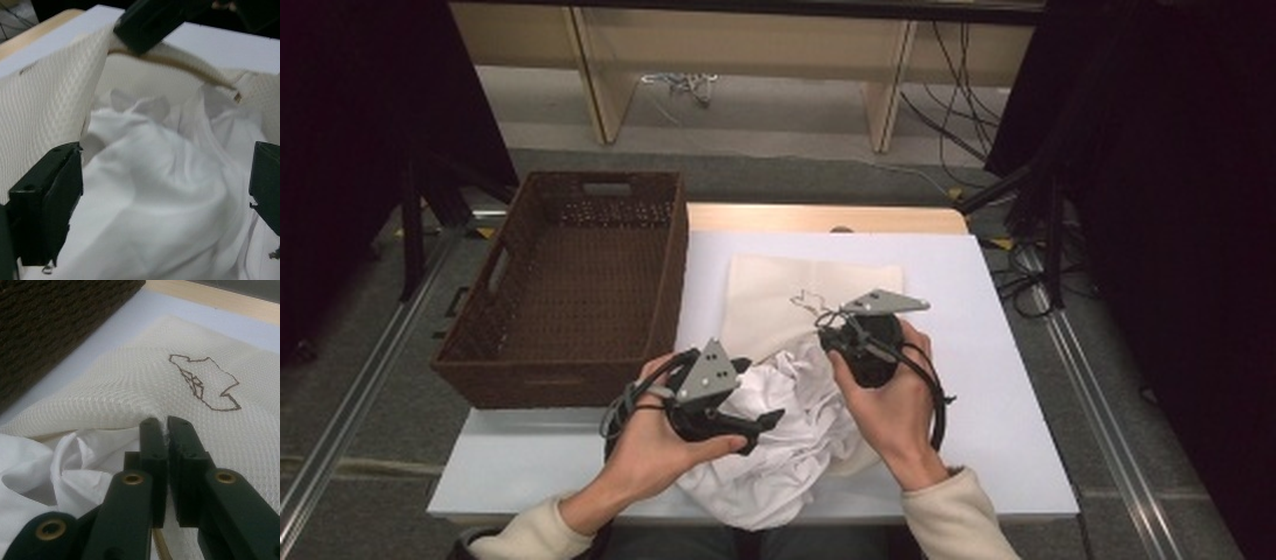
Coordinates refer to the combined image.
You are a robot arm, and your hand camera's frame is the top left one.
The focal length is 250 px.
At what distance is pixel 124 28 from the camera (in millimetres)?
154

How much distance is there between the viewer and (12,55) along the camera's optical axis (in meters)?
0.434

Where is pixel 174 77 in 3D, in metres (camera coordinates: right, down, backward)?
(0.049, -0.088, -0.356)

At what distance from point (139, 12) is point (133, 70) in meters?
0.234

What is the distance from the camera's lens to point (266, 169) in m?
0.088

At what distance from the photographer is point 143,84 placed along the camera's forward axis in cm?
35.5

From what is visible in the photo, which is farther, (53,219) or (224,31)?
(224,31)

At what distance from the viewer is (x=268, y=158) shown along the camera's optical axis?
8.7cm

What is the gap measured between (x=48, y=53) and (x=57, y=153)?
1.302 ft

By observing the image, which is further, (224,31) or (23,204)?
(224,31)

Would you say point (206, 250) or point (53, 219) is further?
point (206, 250)

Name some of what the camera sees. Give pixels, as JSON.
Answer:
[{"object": "white garment", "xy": [162, 197]}]

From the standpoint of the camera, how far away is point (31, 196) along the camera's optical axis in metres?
0.066

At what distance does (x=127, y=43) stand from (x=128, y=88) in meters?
0.193

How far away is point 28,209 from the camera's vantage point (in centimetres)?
6.6

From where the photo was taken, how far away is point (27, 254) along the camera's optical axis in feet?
0.229

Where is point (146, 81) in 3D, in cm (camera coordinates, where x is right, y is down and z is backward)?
(0.9, -8.3, -35.9)

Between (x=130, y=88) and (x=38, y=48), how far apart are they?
0.207 metres
